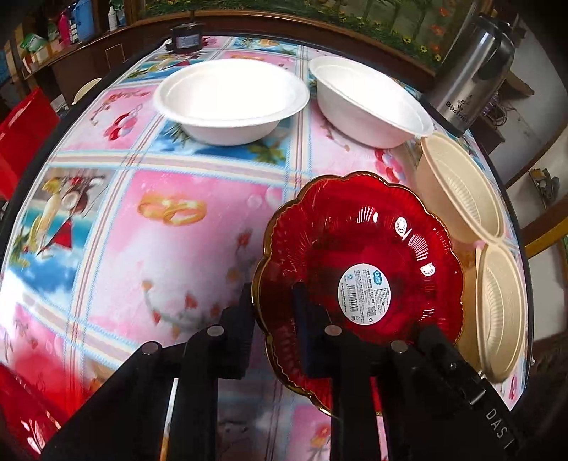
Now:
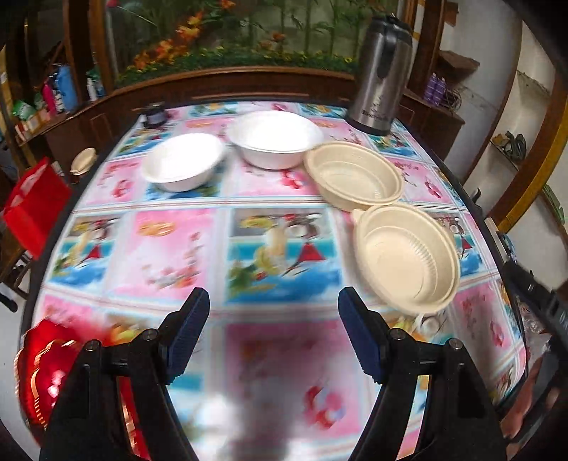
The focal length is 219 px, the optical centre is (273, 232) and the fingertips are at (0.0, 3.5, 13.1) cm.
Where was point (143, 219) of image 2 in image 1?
[147, 186]
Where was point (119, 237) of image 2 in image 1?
[104, 213]
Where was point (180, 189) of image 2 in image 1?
[219, 140]
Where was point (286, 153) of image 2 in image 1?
[396, 127]
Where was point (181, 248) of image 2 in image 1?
[215, 259]
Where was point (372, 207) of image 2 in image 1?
[488, 245]
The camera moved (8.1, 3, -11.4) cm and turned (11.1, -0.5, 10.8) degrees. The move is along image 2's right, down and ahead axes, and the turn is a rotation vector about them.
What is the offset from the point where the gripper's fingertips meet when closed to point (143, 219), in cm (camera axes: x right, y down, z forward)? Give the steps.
Same point in image 1: (147, 186)
Lens distortion: significant, but it mostly cancels in the depth
Without the rotation = (147, 186) rotated by (-11.1, 0.5, -10.8) degrees = (149, 253)
Disparity in y = 253 - 219 = 34 px
Pixels from centre = 253 - 232 = 21 px
Depth = (focal length × move down - pixels from centre × move ahead) / disparity = (219 × 3 - 21 × (-11.4)) / 34 = (657 - (-239.4)) / 34 = 896.4 / 34 = 26.4 cm
Right of the camera ≈ -17.9 cm
Down from the camera ≈ -1.7 cm
From the fingertips = (right, down, depth) - fingertips = (-17.9, -1.7, 26.4) - (0.0, 3.5, 13.1) = (-17.9, -5.2, 13.3) cm
Would the fingertips close on that exact spot? no
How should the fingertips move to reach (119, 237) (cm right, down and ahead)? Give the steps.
Same point in image 1: (104, 213)
Lens distortion: significant, but it mostly cancels in the depth
Without the rotation = (104, 213) rotated by (-11.1, 0.5, -10.8) degrees = (108, 288)
Disparity in y = 288 - 237 = 51 px
Pixels from centre = 288 - 232 = 56 px
Depth = (focal length × move down - pixels from centre × move ahead) / disparity = (219 × 3 - 56 × (-11.4)) / 51 = (657 - (-638.4)) / 51 = 1295.4 / 51 = 25.4 cm
Right of the camera ≈ -21.6 cm
Down from the camera ≈ 0.7 cm
From the fingertips = (right, down, depth) - fingertips = (-21.6, 0.7, 25.4) - (0.0, 3.5, 13.1) = (-21.6, -2.8, 12.3) cm
Would the fingertips close on that exact spot? no
